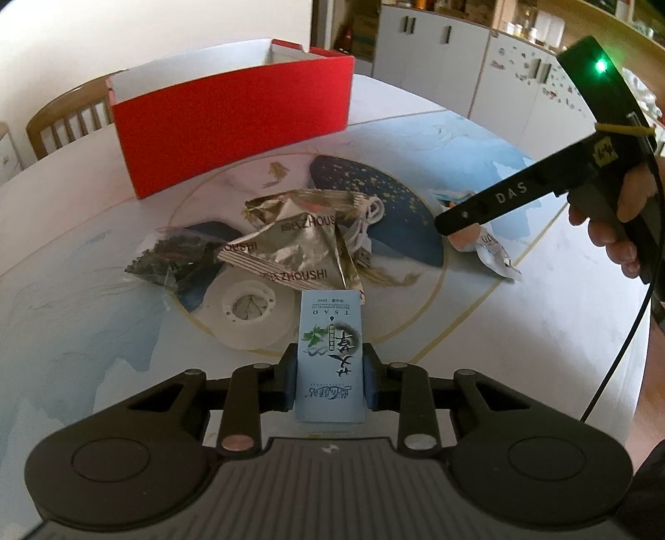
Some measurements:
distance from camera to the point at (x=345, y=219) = 23 cm
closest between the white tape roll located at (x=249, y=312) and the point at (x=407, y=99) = the white tape roll located at (x=249, y=312)
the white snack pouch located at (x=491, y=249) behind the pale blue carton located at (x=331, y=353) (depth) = 10 cm
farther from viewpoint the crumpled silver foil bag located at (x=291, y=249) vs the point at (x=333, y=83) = the point at (x=333, y=83)
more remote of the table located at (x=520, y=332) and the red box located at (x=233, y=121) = the red box
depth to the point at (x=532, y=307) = 22 cm
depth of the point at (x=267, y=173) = 31 cm
